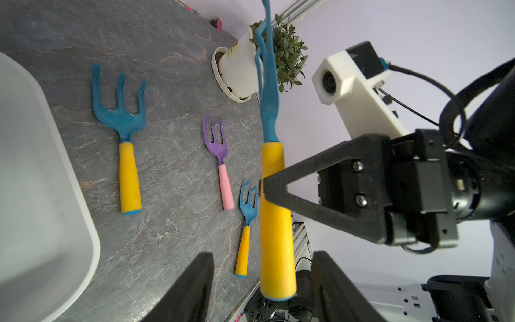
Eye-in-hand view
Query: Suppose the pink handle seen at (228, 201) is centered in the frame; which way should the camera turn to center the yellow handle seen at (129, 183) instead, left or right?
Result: Left
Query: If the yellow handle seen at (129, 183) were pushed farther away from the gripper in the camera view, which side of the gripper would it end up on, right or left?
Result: Left
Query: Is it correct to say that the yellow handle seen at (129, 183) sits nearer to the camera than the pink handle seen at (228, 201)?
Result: Yes
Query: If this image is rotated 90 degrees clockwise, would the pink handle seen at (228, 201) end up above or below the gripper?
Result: Above
